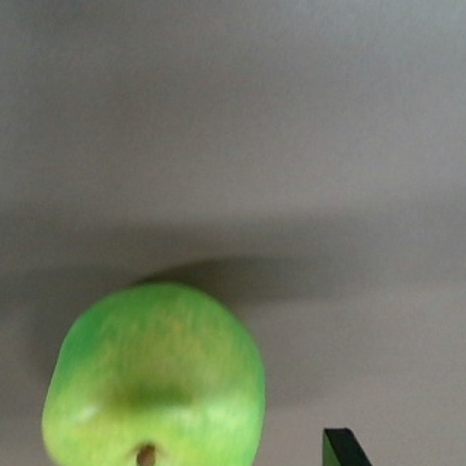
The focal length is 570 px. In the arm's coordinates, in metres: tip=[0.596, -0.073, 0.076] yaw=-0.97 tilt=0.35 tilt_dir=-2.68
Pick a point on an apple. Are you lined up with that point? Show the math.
Apple: at (155, 401)
Where the gripper would land: (162, 401)
Offset right in the picture ≈ -0.002 m
Offset up in the picture ≈ -0.001 m
Picture right, in the arm's axes = (cos(yaw), sin(yaw)) = (cos(-0.97), sin(-0.97)) = (0.565, -0.825)
Picture up, in the arm's axes = (-sin(yaw), cos(yaw)) = (0.825, 0.565)
Move = offset right × picture right + offset up × picture up = -0.002 × (0.565, -0.825) + (-0.001) × (0.825, 0.565) = (-0.002, 0.001) m
New position = tip + move = (0.596, -0.073) + (-0.002, 0.001) = (0.594, -0.072) m
Distance to move = √((-0.002)² + 0.001²) = 0.002 m
Lined up (within 0.02 m)? 0.002 < 0.02, so yes
